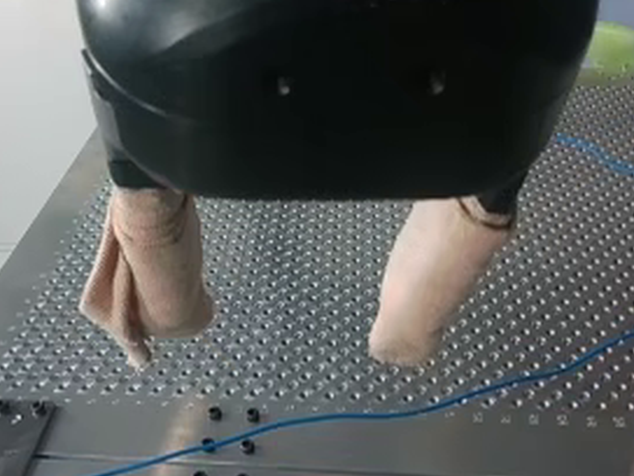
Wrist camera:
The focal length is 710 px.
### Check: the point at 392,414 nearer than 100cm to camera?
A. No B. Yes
B. Yes

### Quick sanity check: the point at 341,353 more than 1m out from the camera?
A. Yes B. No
B. No

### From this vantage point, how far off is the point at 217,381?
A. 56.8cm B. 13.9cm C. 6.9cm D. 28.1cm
A. 56.8cm

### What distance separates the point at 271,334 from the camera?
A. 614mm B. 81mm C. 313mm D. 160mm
A. 614mm

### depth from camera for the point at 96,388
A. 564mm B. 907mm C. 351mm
A. 564mm

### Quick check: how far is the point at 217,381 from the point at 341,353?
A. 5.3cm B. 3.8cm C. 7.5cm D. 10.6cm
D. 10.6cm

